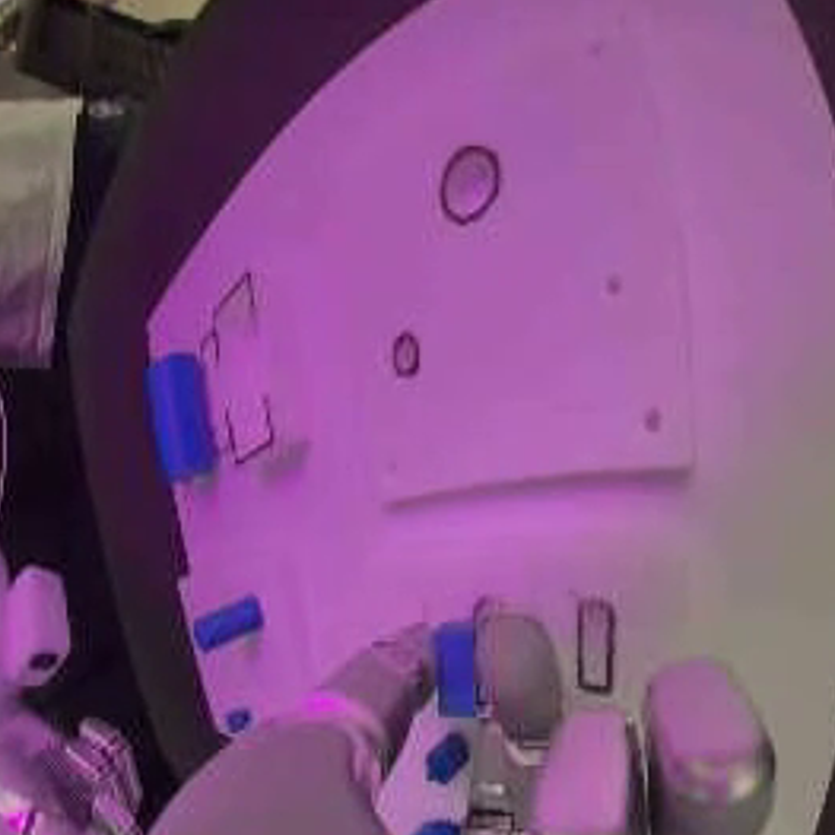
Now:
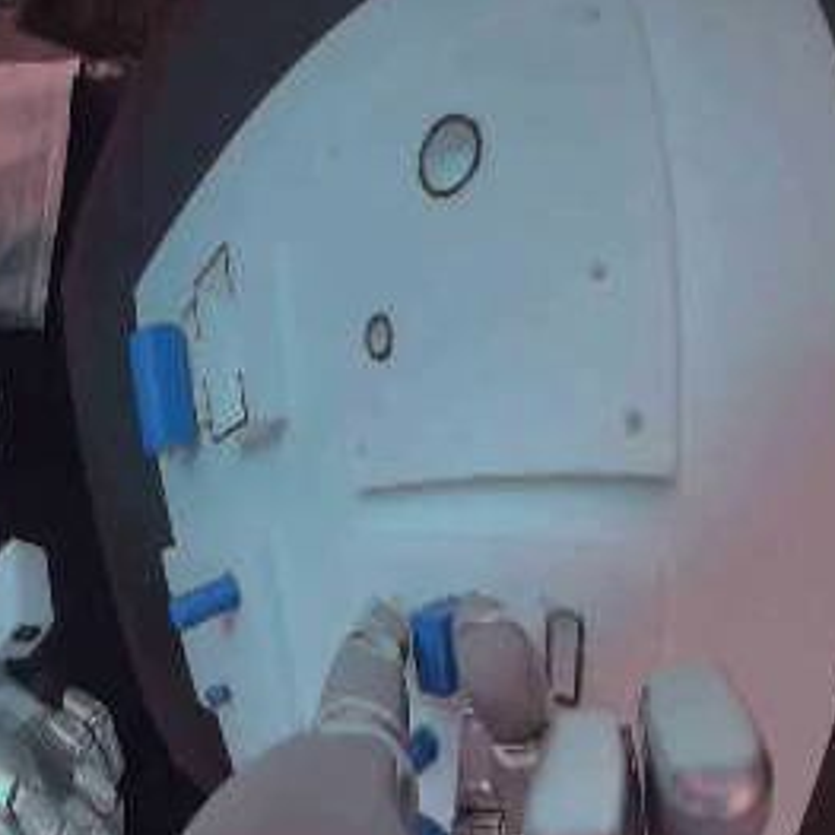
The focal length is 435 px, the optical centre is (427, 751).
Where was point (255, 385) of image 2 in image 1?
[279, 408]
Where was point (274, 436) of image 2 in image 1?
[298, 457]
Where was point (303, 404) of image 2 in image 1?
[327, 424]
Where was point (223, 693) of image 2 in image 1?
[243, 718]
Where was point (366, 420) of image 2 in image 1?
[393, 435]
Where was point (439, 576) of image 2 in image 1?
[468, 582]
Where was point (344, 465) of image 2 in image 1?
[370, 480]
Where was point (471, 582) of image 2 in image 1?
[500, 585]
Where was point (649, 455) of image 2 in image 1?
[669, 450]
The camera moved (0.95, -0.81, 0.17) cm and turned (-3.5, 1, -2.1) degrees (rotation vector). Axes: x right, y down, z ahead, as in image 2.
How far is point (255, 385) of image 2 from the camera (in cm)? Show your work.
Same point in image 1: (279, 408)
Lens distortion: too large to triangulate
Estimated depth ≈ 14.4 cm
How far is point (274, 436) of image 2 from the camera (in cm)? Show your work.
Same point in image 1: (298, 457)
Lens distortion: too large to triangulate
Estimated depth ≈ 16.5 cm
